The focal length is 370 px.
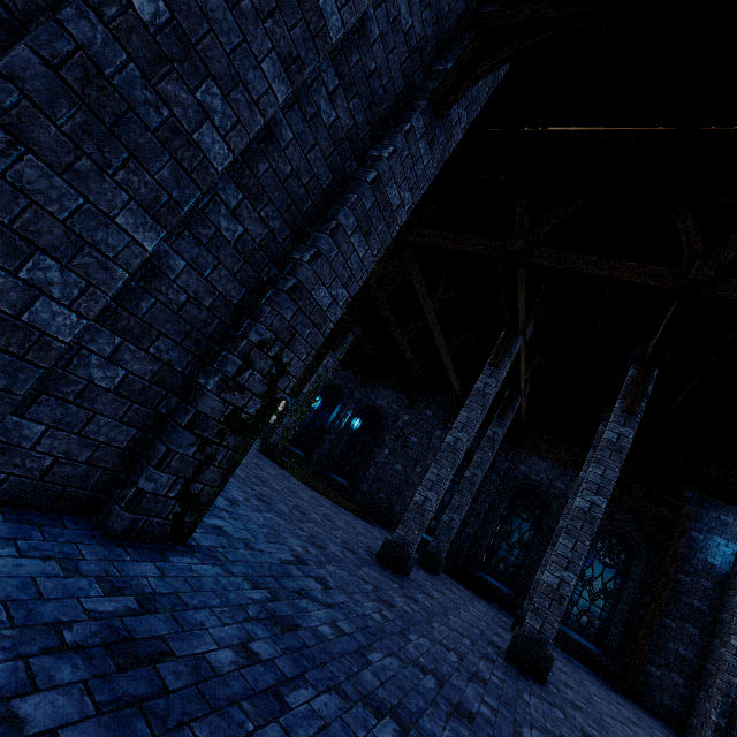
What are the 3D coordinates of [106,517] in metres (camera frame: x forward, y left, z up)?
(2.94, 2.09, -1.19)

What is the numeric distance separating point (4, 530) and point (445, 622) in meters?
6.75

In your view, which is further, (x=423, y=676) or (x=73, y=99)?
(x=423, y=676)

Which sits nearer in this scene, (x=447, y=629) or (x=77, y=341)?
(x=77, y=341)

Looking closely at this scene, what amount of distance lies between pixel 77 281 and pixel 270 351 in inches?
63.0

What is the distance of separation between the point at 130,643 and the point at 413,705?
254 cm

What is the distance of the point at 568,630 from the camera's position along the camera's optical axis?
1265cm

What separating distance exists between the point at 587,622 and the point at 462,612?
758 centimetres

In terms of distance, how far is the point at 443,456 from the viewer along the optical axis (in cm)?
906

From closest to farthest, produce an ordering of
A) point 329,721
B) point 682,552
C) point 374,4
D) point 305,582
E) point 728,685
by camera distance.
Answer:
point 329,721 < point 374,4 < point 305,582 < point 728,685 < point 682,552

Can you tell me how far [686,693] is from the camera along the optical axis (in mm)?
10992

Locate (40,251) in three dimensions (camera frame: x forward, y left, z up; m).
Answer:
(1.99, 1.77, 0.63)

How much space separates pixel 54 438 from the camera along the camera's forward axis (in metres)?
2.60

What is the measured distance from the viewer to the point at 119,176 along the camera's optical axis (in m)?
2.15

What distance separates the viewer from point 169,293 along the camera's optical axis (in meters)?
2.89

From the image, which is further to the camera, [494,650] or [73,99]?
[494,650]

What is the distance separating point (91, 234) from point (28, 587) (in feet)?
6.51

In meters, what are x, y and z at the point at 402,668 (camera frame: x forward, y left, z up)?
(3.81, -0.35, -3.10)

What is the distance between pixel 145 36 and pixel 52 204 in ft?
3.49

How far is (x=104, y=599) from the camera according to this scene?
2.24m

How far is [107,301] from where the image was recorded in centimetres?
235

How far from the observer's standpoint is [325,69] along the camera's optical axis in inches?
130

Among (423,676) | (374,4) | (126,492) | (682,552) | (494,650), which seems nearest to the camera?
(126,492)
